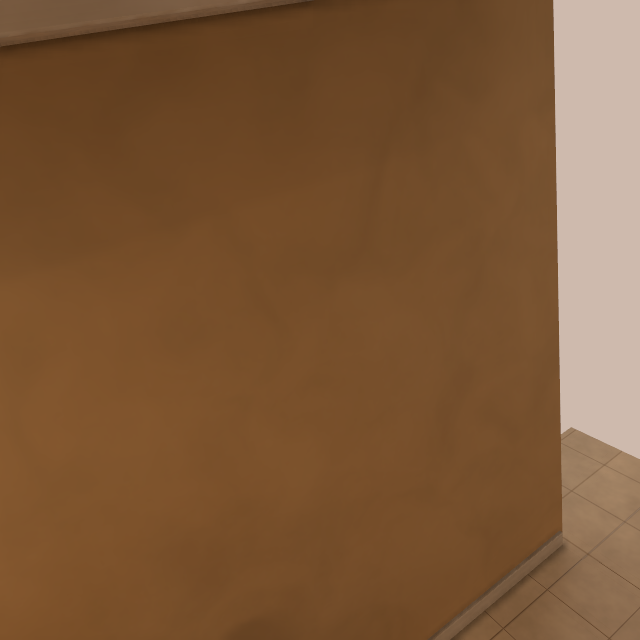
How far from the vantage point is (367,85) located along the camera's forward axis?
158.7cm

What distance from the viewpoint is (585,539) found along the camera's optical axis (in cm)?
297.1

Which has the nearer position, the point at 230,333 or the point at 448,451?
the point at 230,333

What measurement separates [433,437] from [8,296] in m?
1.634

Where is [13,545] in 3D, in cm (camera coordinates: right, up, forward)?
(-82.9, -61.0, 139.8)

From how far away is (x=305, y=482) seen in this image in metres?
1.874

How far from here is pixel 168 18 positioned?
1223mm

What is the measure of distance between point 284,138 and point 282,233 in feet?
0.895

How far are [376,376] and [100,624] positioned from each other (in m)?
1.193

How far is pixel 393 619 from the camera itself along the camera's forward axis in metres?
2.358

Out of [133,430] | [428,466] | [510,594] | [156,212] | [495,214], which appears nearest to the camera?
[156,212]

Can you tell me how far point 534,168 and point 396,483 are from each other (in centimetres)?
138.9

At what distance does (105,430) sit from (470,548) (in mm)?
1900

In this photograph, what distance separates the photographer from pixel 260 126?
4.753 ft

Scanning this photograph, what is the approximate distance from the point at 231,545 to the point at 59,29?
156.5 cm

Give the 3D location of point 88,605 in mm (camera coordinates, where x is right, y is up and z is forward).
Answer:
(-698, -860, 1558)

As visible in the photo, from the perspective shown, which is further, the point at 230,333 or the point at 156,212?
the point at 230,333

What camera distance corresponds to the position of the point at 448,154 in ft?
5.972

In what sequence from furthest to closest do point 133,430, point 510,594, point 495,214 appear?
point 510,594
point 495,214
point 133,430

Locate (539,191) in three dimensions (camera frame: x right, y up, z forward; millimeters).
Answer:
(898, 526, 2115)

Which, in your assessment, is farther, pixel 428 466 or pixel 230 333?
pixel 428 466

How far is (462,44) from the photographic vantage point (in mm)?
1729

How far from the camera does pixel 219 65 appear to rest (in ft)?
4.431
